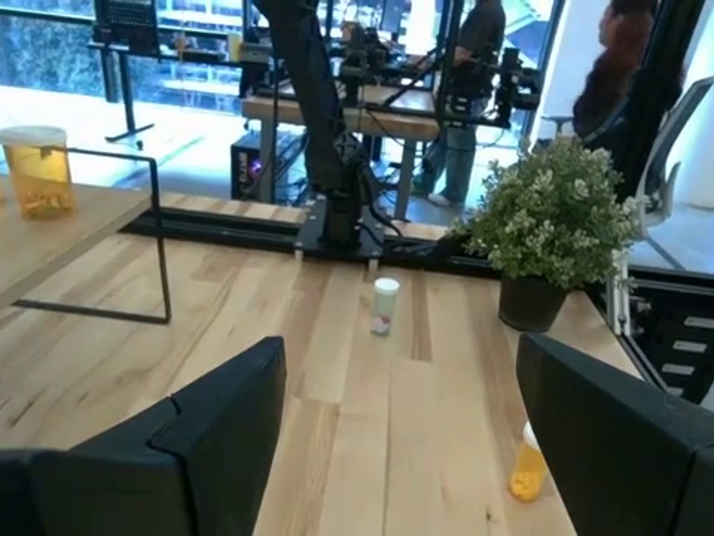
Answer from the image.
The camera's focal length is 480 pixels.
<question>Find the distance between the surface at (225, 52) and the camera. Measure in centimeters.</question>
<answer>362 centimeters</answer>
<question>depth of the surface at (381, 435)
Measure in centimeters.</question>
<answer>41 centimeters</answer>
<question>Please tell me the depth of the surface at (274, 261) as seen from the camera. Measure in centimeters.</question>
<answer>68 centimeters</answer>
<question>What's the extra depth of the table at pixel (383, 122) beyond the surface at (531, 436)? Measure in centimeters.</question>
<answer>164 centimeters</answer>
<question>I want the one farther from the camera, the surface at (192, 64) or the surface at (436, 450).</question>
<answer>the surface at (192, 64)</answer>
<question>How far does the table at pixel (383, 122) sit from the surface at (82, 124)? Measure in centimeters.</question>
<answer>297 centimeters</answer>
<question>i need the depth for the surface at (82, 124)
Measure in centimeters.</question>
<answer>380 centimeters</answer>
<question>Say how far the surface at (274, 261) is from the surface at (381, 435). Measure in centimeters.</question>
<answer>34 centimeters</answer>
